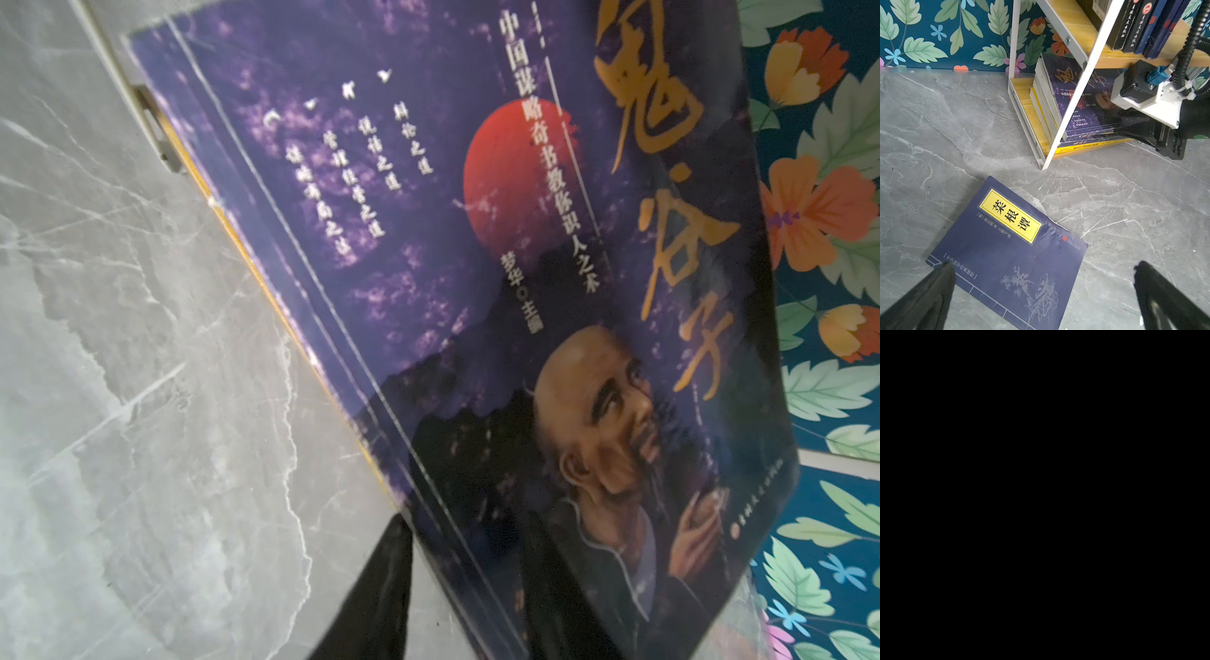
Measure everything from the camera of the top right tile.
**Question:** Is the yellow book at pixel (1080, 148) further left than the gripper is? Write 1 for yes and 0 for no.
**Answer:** 0

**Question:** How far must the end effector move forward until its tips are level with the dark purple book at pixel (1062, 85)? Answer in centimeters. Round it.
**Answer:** 28

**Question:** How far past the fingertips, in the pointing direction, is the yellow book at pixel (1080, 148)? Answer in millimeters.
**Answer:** 263

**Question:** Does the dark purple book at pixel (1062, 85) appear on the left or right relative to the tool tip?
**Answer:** right

